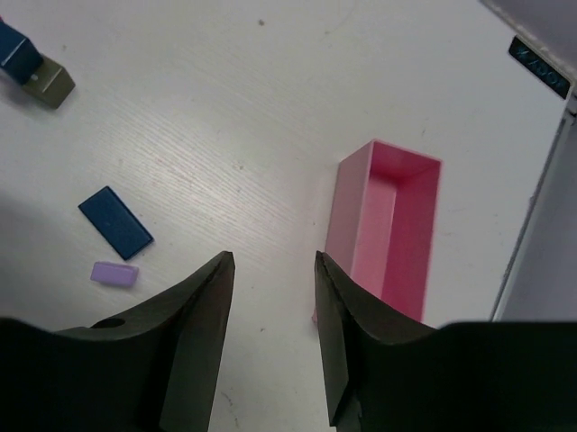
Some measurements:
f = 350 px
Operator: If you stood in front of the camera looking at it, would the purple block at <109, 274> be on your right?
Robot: Yes.
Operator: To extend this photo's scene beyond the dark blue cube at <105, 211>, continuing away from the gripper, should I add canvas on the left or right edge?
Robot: Left.
